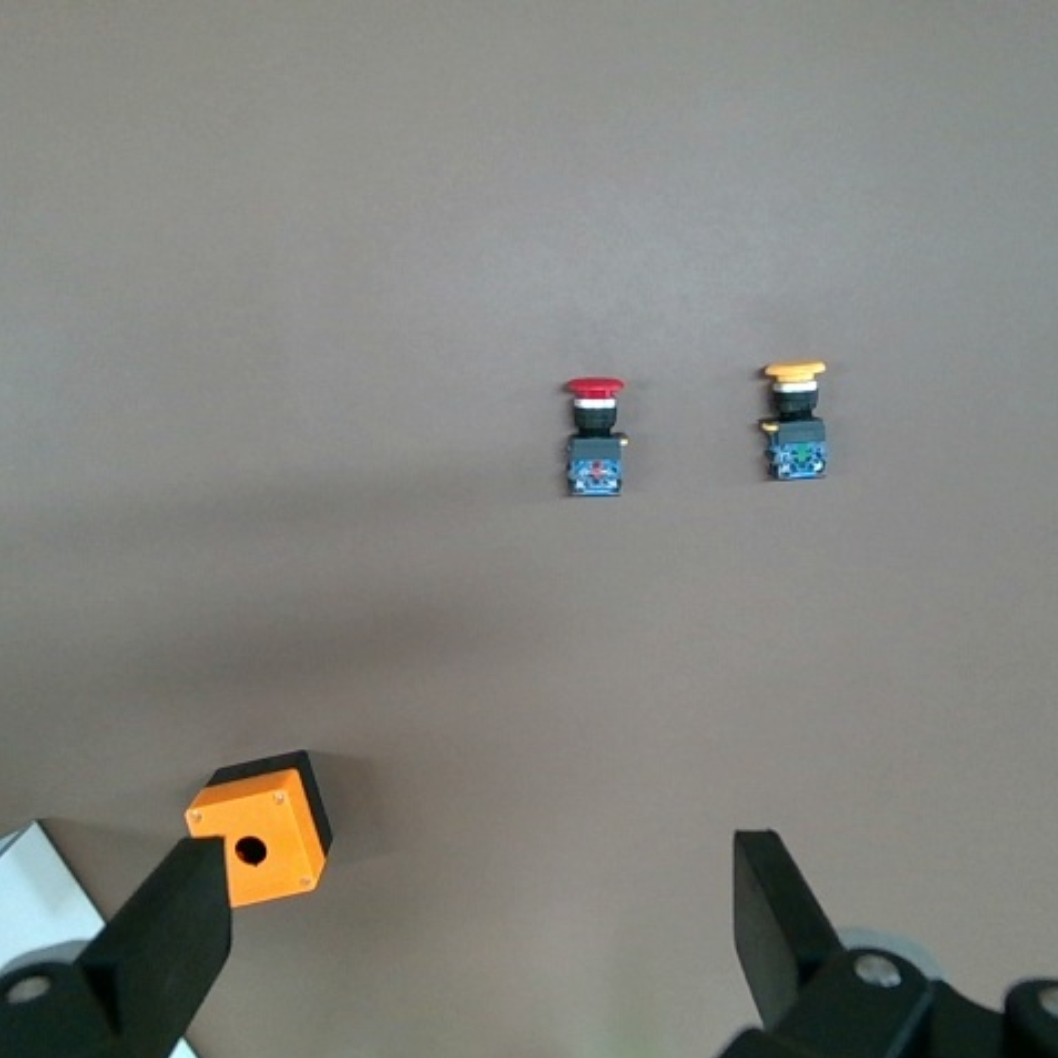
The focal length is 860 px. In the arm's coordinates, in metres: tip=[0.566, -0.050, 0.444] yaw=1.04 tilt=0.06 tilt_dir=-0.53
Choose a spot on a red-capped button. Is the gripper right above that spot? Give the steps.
Red-capped button: at (584, 387)
Where the gripper would land: (515, 513)
Offset right in the image ≈ 0.047 m
Offset up in the image ≈ 0.087 m
Image right, in the arm's axes = (cos(yaw), sin(yaw)) = (cos(1.04), sin(1.04)) = (0.506, 0.862)
Image up, in the arm's axes = (-sin(yaw), cos(yaw)) = (-0.862, 0.506)
Move = offset right * image right + offset up * image up = 0.047 * (0.506, 0.862) + 0.087 * (-0.862, 0.506) = (-0.051, 0.085) m
Goal = tip + move = (0.566, -0.050) + (-0.051, 0.085) = (0.515, 0.035) m
Distance to move = sqrt((-0.051)^2 + 0.085^2) = 0.099 m
Lined up (within 0.02 m)? 0.099 >= 0.02, so no
